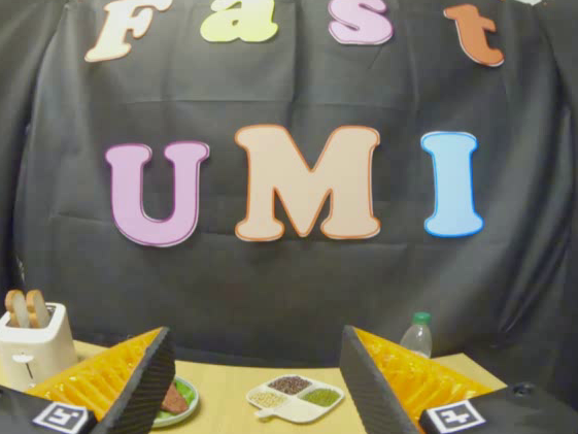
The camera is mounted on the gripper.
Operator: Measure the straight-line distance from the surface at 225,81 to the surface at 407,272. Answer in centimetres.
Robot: They're about 76.9 centimetres apart.
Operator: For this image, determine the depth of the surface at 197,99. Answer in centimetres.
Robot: 85.5 centimetres.
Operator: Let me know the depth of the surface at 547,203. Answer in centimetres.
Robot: Somewhere near 76.9 centimetres.
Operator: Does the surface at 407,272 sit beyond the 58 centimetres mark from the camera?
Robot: Yep
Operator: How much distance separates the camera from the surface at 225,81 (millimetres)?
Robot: It's 855 millimetres away.
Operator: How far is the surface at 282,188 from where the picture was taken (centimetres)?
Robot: Close to 84.9 centimetres.
